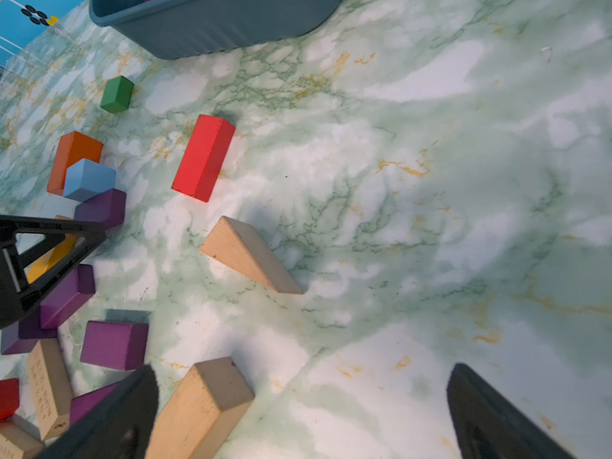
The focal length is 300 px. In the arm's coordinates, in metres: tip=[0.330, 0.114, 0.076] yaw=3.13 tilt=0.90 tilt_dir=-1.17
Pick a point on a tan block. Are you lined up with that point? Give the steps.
Tan block: pixel (196, 417)
Where the gripper would land if lowered vertically: (355, 361)
Error right in the picture ≈ -0.076 m
Error up in the picture ≈ -0.026 m
Picture right, in the arm's axes = (cos(yaw), sin(yaw)) = (cos(3.13), sin(3.13)) = (-1.000, 0.012)
Picture up, in the arm's axes = (-sin(yaw), cos(yaw)) = (-0.012, -1.000)
Move = error right * picture right + error up * picture up = -0.076 * (-1.000, 0.012) + (-0.026) * (-0.012, -1.000) = (0.076, 0.025) m
Target = tip + move = (0.330, 0.114) + (0.076, 0.025) = (0.406, 0.139) m
Distance to move = sqrt(0.076^2 + 0.025^2) = 0.080 m
Lined up (within 0.02 m)? 0.080 >= 0.02, so no
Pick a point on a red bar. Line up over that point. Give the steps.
Red bar: pixel (203, 158)
Where the gripper would land if lowered vertically: (355, 361)
Error right in the picture ≈ -0.101 m
Error up in the picture ≈ 0.123 m
Picture right, in the arm's axes = (cos(yaw), sin(yaw)) = (cos(3.13), sin(3.13)) = (-1.000, 0.012)
Picture up, in the arm's axes = (-sin(yaw), cos(yaw)) = (-0.012, -1.000)
Move = error right * picture right + error up * picture up = -0.101 * (-1.000, 0.012) + 0.123 * (-0.012, -1.000) = (0.100, -0.124) m
Target = tip + move = (0.330, 0.114) + (0.100, -0.124) = (0.430, -0.010) m
Distance to move = sqrt(0.100^2 + (-0.124)^2) = 0.159 m
Lined up before the move (within 0.02 m)? 0.159 >= 0.02, so no
